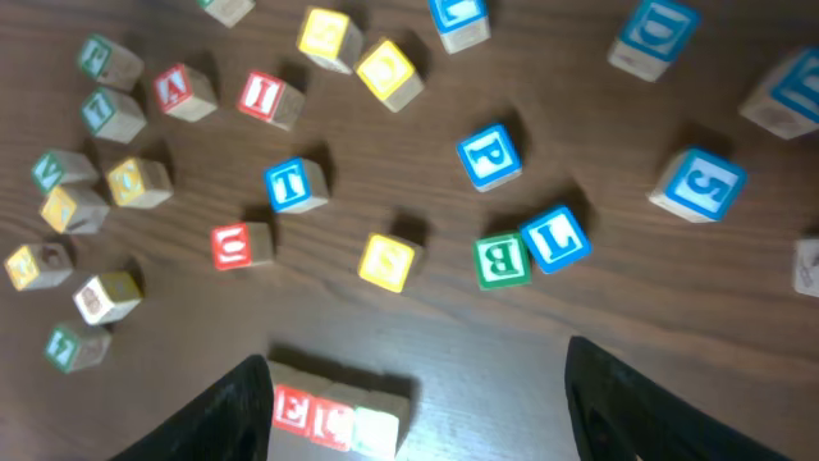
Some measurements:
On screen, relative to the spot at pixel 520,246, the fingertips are lower.
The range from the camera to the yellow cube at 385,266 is 27 centimeters.
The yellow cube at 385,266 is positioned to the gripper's left.
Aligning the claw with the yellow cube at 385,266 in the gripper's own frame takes 1 centimeter left and 6 centimeters down.
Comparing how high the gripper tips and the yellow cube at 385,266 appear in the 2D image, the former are lower.
